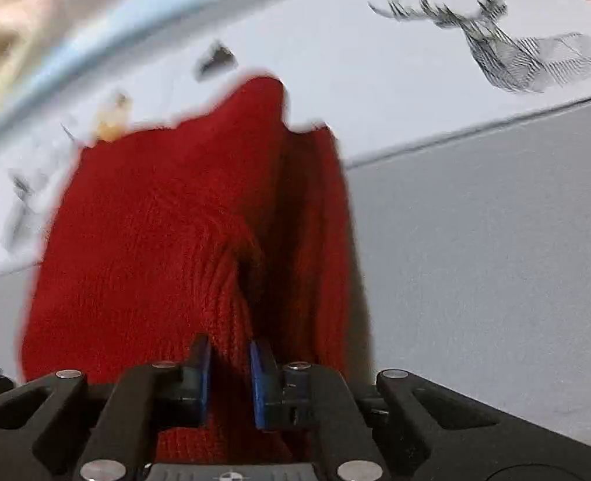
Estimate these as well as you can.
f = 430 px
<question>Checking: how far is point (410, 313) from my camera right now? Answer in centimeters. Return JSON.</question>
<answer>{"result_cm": 26.4}</answer>
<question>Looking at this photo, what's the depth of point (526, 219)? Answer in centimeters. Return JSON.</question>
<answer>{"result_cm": 25.8}</answer>
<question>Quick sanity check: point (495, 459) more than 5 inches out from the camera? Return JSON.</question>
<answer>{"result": false}</answer>
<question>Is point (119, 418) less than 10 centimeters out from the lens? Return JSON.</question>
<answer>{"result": true}</answer>
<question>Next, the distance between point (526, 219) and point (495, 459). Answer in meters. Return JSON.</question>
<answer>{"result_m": 0.236}</answer>
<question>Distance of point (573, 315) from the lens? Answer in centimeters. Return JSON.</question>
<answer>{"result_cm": 21.8}</answer>
